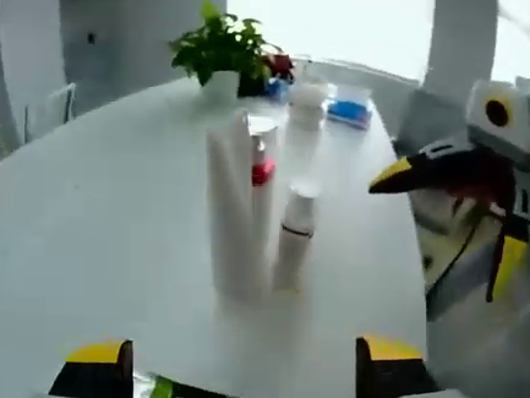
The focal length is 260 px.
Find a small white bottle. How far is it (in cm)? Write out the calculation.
Pixel: (296, 233)
Endpoints: (279, 234), (309, 239)
Size in the image = sqrt((309 - 279)^2 + (239 - 234)^2) = 30 px
True size: about 2.8 cm
Depth = focal length * true size / size in the image = 260 * 2.8 / 30 = 24.3 cm
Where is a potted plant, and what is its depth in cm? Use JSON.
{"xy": [225, 53], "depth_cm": 71.0}
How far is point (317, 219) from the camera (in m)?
0.374
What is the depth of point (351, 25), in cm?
146.4
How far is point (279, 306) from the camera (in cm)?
26.5
